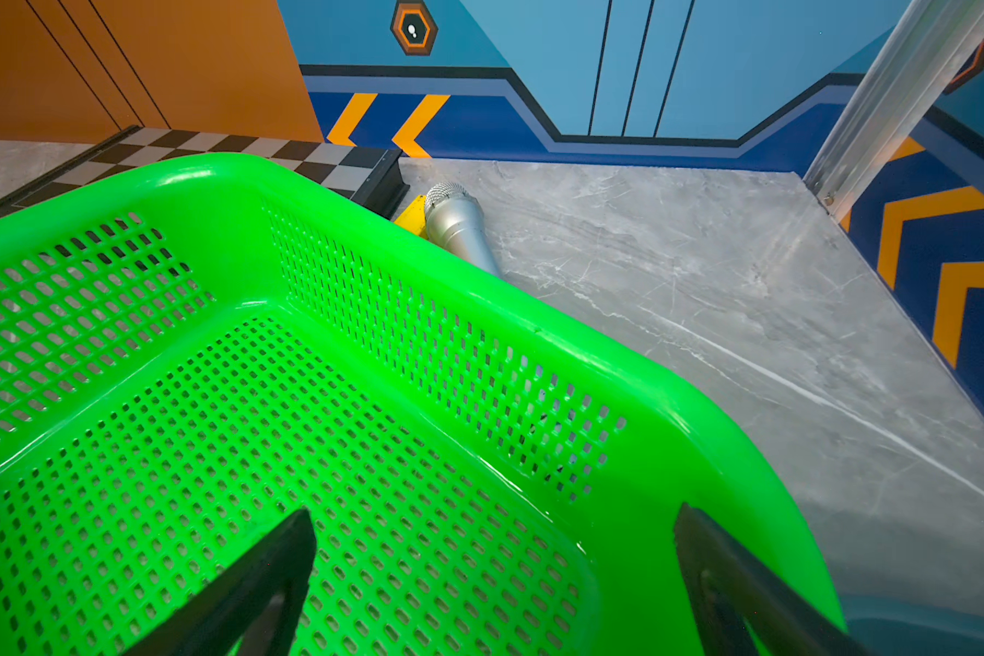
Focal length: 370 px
Which way is the bright green basket located at <551, 346> from the fingertips, left or right, and how far?
=> Approximately 2.1cm to the right.
Which way is the hexagon emblem located at <414, 28> from the fingertips, left or right, and how far?
=> Approximately 8.6cm to the left.
Which way is the silver microphone located at <455, 218> from the fingertips, left or right, and how far?
=> Approximately 3.4cm to the left.
How much further along its pointing direction must the tool tip go to reach the level of the silver microphone located at <455, 218>?
=> Approx. 22.8cm.
